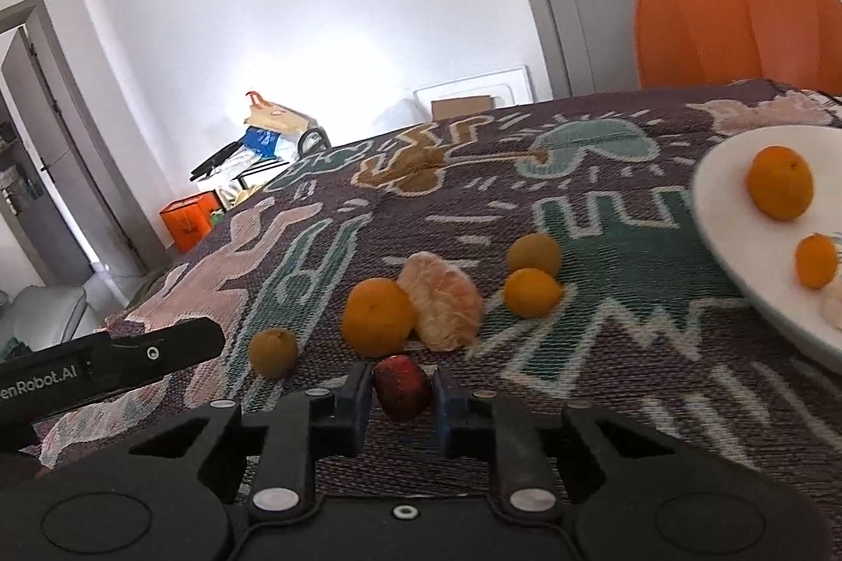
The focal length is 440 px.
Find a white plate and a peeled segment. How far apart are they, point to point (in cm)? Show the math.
White plate: pixel (753, 245), depth ≈ 16.5 cm
Peeled segment: pixel (447, 303), depth ≈ 20.9 cm
Difference across the image ≈ 15.3 cm
Depth difference = 20.9 − 16.5 = 4.4 cm
Distance = √(difference across the image² + depth difference²) = √(15.3² + 4.4²) = 15.9 cm
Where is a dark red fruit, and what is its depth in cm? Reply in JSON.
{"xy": [404, 393], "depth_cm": 12.3}
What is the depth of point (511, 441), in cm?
7.6
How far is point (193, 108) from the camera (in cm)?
204.4
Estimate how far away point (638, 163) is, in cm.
28.1
